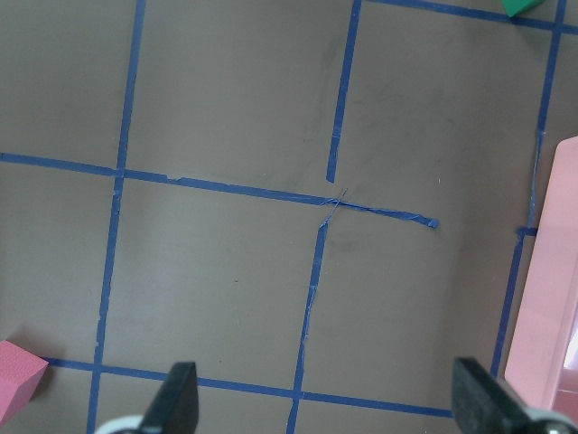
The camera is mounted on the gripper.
The range from the camera to point 11,18 is 18.5 inches.
From the lens, point 15,217 is about 19.2 inches away.
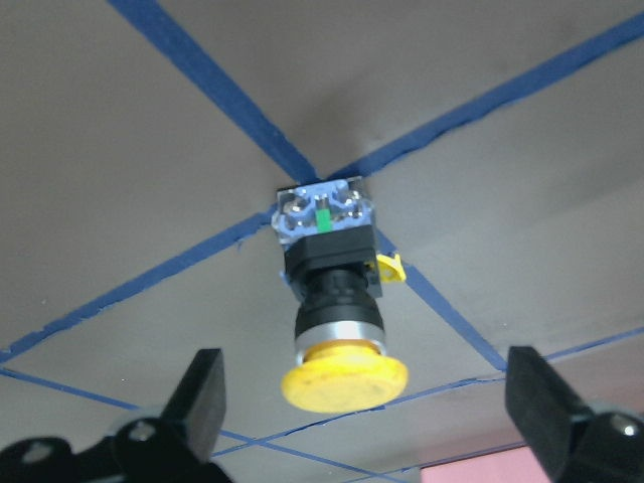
The range from the camera to point 594,219 is 8.2 inches.
From the lens, point 588,113 is about 6.3 inches away.
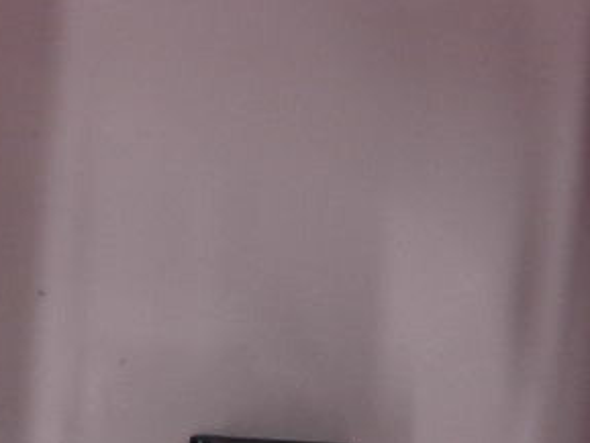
The range from the camera to point 486,315 is 7.1 inches.
From the lens, point 582,58 is about 7.0 inches away.
